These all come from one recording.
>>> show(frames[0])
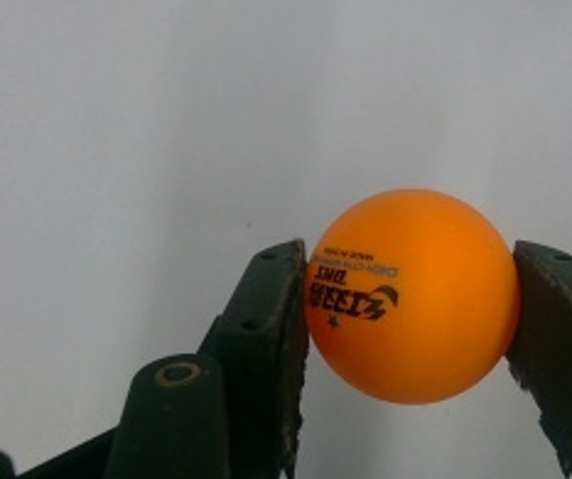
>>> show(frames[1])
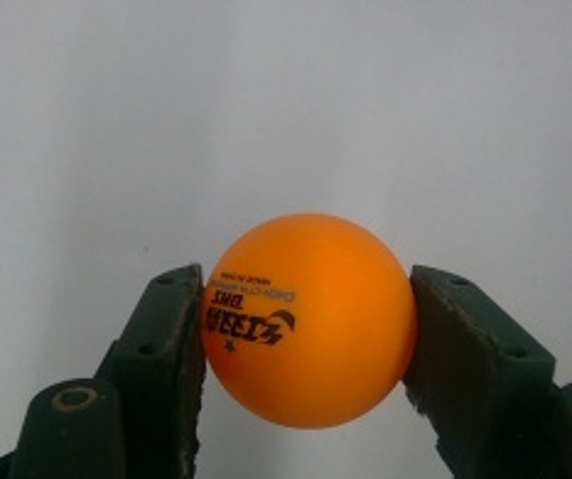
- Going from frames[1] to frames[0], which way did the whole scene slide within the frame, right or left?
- right
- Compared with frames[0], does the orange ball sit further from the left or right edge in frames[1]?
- right
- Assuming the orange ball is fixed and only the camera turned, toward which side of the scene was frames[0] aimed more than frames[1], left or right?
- left
